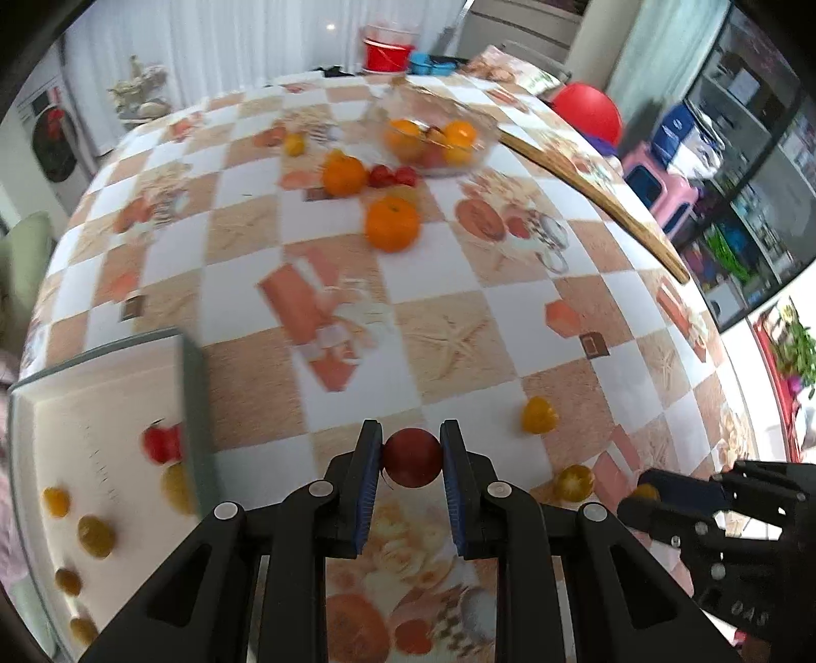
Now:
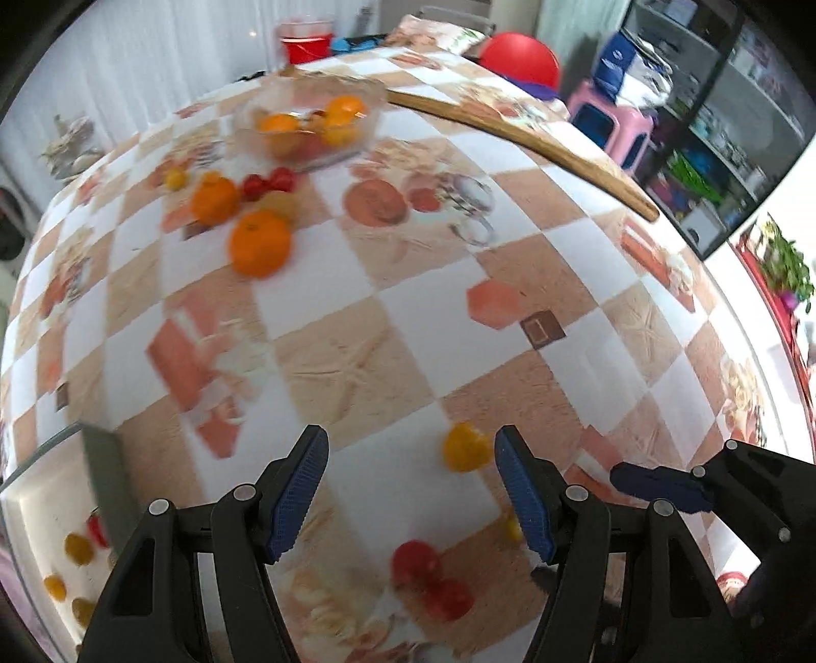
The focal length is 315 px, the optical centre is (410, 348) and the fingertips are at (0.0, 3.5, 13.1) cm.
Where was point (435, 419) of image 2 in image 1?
[516, 392]
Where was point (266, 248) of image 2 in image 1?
[402, 229]
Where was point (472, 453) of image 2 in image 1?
[544, 420]
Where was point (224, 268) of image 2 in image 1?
[348, 235]
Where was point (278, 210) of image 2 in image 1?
[409, 201]
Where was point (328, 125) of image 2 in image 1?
[450, 143]
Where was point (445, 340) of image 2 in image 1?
[528, 336]
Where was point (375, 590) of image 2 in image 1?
[448, 528]
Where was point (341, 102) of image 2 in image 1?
[459, 125]
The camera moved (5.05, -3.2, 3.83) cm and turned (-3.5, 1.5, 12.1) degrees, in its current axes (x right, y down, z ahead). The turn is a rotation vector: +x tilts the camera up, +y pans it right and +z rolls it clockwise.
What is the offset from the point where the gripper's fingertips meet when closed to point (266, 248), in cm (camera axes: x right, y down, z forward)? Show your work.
In image 1: (402, 229)
Lens distortion: too large to triangulate
Depth ≈ 14.8 cm
Right of the camera ≈ -7.6 cm
Down from the camera ≈ -5.3 cm
From the fingertips = (right, down, depth) − fingertips = (-7.6, -5.3, 14.8) − (0.0, 3.5, 13.1) = (-7.6, -8.8, 1.7) cm
Between the fingers? no
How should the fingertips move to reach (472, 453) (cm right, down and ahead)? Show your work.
In image 1: (544, 420)
Lens distortion: small
Corrected for the turn = (544, 420) rotated by (3.5, -1.5, -12.1) degrees = (543, 371)
Disparity in y = 371 − 453 = -82 px
Pixels from centre = 371 − 348 = 23 px
Depth = (focal length × move down − pixels from centre × move ahead) ÷ disparity = (315 × (-3.2) − 23 × 3.83) ÷ (-82) = (-1008 − 88.09) ÷ (-82) = -1096.09 ÷ (-82) = 13.4 cm
Right of the camera ≈ 2.8 cm
Down from the camera ≈ 4.7 cm
From the fingertips = (right, down, depth) − fingertips = (2.8, 4.7, 13.4) − (0.0, 3.5, 13.1) = (2.8, 1.2, 0.3) cm
Between the fingers? maybe
